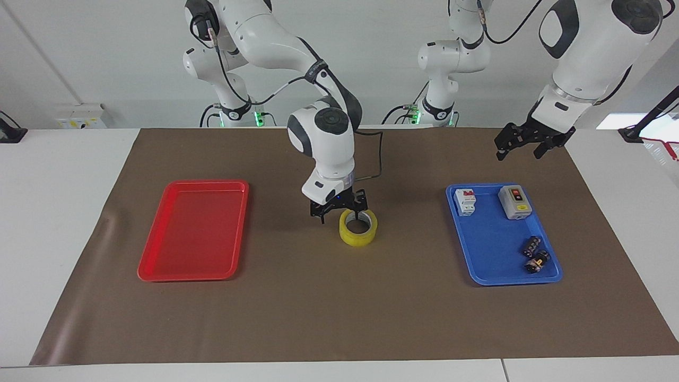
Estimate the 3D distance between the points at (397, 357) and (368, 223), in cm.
36.7
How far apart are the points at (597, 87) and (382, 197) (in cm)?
62.9
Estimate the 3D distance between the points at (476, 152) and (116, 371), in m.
1.231
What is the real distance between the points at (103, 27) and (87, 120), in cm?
59.5
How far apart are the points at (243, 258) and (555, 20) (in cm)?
88.2
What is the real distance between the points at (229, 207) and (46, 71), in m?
1.480
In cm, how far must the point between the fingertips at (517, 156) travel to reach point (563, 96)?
21.2
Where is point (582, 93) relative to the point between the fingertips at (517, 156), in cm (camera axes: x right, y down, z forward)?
-0.7, -8.3, -21.0
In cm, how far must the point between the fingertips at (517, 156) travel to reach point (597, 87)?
23.9
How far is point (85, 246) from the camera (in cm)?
93.9
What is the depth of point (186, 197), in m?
1.044
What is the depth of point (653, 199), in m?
1.086
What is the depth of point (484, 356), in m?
0.789
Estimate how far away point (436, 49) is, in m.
1.107
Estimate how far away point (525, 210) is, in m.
0.991
